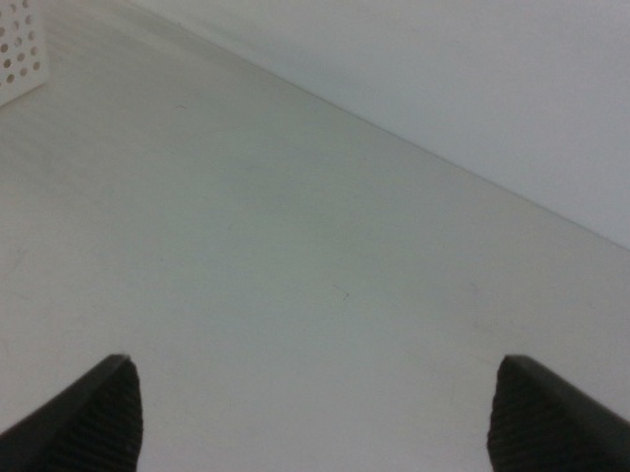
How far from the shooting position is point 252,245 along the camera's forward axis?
1.625 ft

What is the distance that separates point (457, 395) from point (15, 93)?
502 mm

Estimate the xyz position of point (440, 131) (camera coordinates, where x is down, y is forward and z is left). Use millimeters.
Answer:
(-105, 603, -126)

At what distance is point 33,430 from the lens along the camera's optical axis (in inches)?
3.31

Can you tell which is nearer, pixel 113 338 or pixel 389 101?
pixel 113 338

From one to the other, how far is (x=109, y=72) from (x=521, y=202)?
1.484ft

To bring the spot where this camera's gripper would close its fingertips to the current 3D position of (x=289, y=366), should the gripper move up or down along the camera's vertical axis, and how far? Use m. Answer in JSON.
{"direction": "down", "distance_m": 0.061}

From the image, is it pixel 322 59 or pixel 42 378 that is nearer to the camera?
pixel 42 378

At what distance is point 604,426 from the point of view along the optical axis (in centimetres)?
8.9

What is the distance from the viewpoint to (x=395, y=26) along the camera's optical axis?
1.867ft

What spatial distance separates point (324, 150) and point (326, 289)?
180mm

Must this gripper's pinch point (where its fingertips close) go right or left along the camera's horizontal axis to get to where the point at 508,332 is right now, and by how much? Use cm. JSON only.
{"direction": "right", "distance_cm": 14.9}

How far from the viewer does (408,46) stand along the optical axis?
22.52 inches

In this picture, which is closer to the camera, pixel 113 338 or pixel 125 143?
pixel 113 338

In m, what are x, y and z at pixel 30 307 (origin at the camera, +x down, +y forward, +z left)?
(0.052, 0.427, 0.207)

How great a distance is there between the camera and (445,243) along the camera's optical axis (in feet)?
1.744

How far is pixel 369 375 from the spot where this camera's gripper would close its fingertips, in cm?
31.7

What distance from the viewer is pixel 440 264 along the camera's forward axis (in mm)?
513

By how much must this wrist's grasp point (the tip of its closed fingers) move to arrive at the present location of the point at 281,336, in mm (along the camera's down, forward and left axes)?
(43, 320, 26)

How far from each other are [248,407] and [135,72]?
0.418 m

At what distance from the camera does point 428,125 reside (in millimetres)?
608

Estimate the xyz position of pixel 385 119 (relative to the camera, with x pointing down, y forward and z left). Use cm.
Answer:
(-12.3, 63.5, -7.4)

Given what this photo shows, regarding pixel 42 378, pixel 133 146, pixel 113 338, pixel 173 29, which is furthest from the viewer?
pixel 173 29

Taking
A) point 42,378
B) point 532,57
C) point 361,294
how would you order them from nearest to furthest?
point 42,378 → point 361,294 → point 532,57

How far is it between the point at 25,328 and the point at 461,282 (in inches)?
13.35

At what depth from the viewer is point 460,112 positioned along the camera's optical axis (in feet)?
1.897

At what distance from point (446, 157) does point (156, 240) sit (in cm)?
30.8
